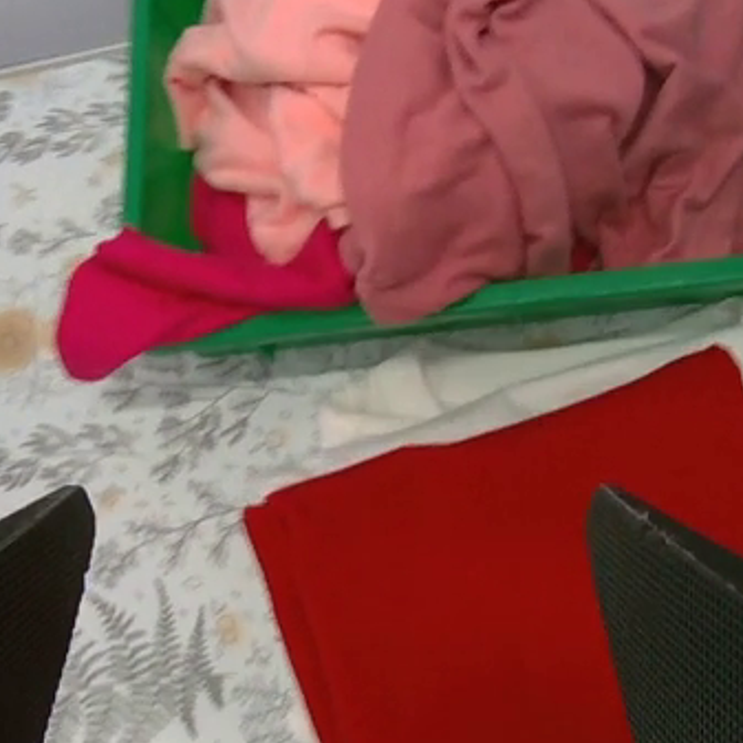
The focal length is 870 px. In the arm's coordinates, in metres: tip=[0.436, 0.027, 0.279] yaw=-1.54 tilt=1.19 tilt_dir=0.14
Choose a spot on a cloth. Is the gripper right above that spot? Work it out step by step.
Cloth: at (587, 76)
Where the gripper would land: (475, 596)
Offset right in the picture ≈ 0.056 m
Offset up in the picture ≈ 0.186 m
Picture right, in the arm's axes = (cos(yaw), sin(yaw)) = (cos(-1.54), sin(-1.54)) = (0.031, -1.000)
Picture up, in the arm's axes = (-sin(yaw), cos(yaw)) = (1.000, 0.031)
Move = offset right * picture right + offset up * picture up = 0.056 * (0.031, -1.000) + 0.186 * (1.000, 0.031) = (0.188, -0.050) m
Target = tip + move = (0.436, 0.027) + (0.188, -0.050) = (0.624, -0.023) m
Length of the move = sqrt(0.188^2 + (-0.050)^2) = 0.195 m
Lined up (within 0.02 m)? 0.195 >= 0.02, so no
